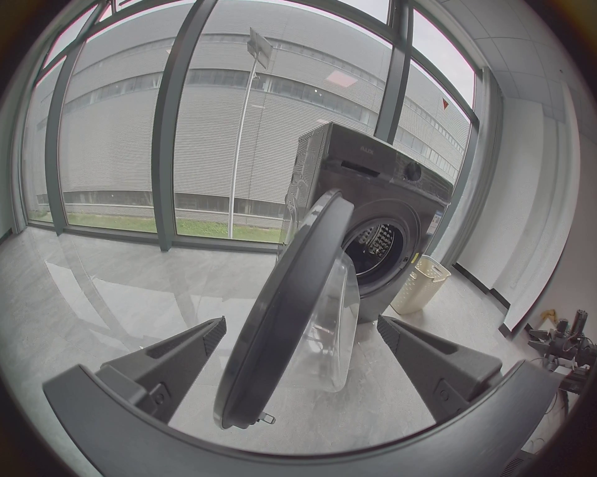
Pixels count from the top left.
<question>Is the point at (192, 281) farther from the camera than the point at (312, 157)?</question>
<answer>Yes.</answer>
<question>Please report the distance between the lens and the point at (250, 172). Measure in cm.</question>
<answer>102.4 centimetres.</answer>
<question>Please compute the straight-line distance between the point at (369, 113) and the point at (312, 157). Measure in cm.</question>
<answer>102.1 centimetres.</answer>
